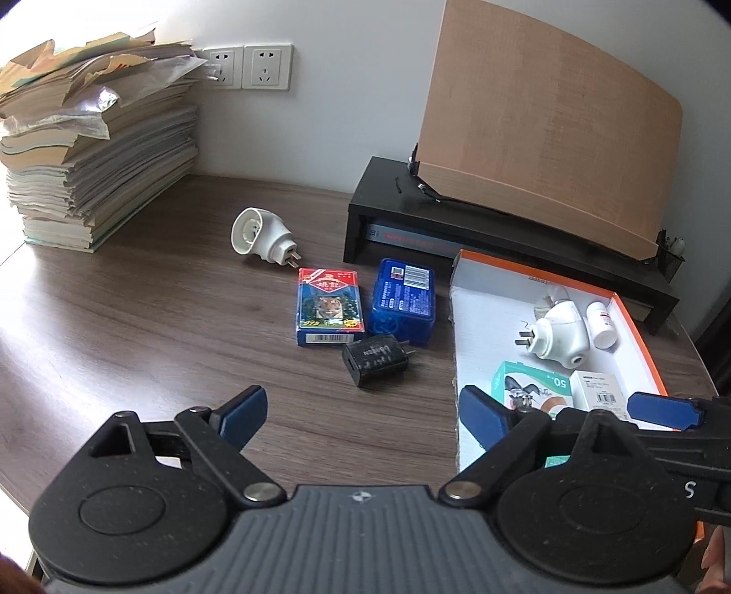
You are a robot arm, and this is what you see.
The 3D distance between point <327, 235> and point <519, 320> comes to 262 millimetres.
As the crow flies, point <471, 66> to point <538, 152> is 135 millimetres.
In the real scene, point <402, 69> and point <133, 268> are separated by 465 millimetres, point to point.
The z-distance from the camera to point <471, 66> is 314 millimetres.
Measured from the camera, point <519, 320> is 358 millimetres away.
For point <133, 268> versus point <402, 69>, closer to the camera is point <133, 268>.
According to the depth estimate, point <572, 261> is 345 millimetres from the camera.
